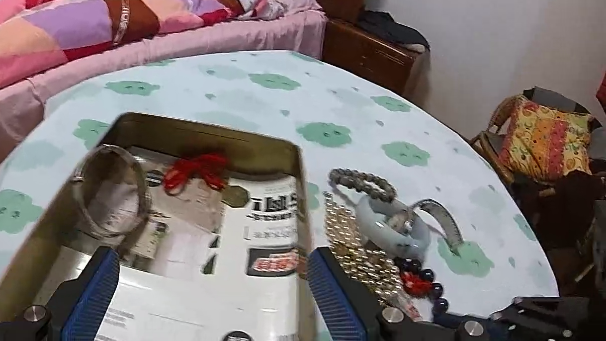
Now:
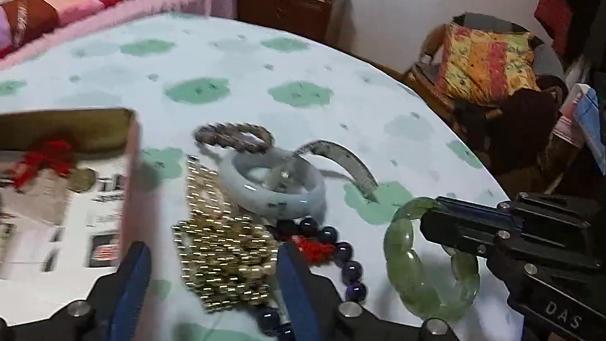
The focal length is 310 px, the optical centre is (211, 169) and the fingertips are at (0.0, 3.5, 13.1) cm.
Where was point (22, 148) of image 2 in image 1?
[170, 152]
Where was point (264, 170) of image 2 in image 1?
[384, 217]
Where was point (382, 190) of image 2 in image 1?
[465, 248]
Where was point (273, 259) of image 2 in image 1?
[398, 287]
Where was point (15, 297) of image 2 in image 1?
[175, 294]
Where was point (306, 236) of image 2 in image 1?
[413, 273]
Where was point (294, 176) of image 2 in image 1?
[411, 225]
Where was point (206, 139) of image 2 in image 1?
[342, 181]
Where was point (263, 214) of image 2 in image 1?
[389, 251]
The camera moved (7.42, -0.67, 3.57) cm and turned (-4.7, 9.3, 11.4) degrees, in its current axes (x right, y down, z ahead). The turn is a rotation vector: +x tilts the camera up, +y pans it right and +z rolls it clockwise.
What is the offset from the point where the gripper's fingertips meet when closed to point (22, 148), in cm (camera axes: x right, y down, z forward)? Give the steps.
In image 1: (170, 152)
Lens distortion: too large to triangulate
Depth: about 21.9 cm
Right of the camera: about -15.5 cm
Down from the camera: about -1.7 cm
From the fingertips = (right, down, depth) - fingertips = (-15.5, -1.7, 21.9) - (0.0, 3.5, 13.1) = (-15.5, -5.2, 8.8) cm
Between the fingers? no
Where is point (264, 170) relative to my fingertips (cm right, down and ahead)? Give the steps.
In image 1: (384, 217)
Lens distortion: too large to triangulate
Depth: about 20.2 cm
Right of the camera = (x - centre x) * depth / focal length = (264 - 211) * 20.2 / 310 = 3.5 cm
Down from the camera = (y - centre y) * depth / focal length = (170 - 169) * 20.2 / 310 = 0.1 cm
From the fingertips = (right, down, depth) - fingertips = (3.5, 0.1, 20.2) - (0.0, 3.5, 13.1) = (3.5, -3.4, 7.1) cm
Between the fingers? no
